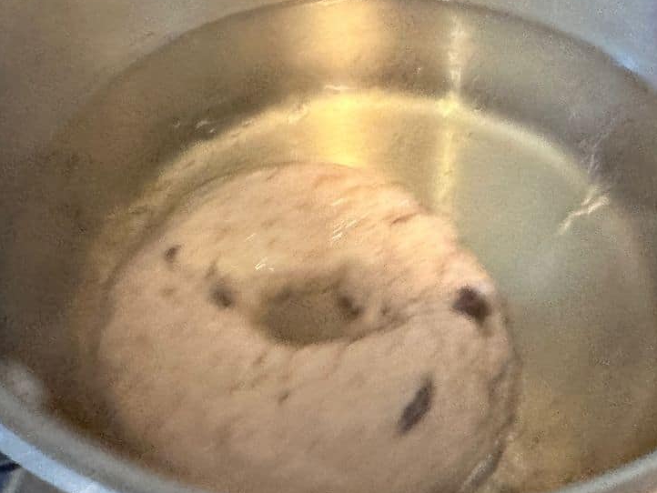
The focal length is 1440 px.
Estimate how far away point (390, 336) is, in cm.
34.7
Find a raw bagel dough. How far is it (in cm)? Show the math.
Position in the image: (309, 347)
Opposite edges: (106, 306), (512, 386)
Size in the image = sqrt((512 - 106)^2 + (386 - 306)^2) = 414 px
Real size: about 10.0 cm
Distance from the camera = focal length * real size / size in the image = 1440 * 10.0 / 414 = 34.8 cm
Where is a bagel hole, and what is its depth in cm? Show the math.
Position in the image: (311, 314)
Opposite edges: (261, 316), (360, 311)
Size in the image = sqrt((360 - 261)^2 + (316 - 311)^2) = 99 px
Real size: about 2.5 cm
Distance from the camera = focal length * real size / size in the image = 1440 * 2.5 / 99 = 36.4 cm
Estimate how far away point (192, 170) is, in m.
0.40
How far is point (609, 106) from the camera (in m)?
0.40
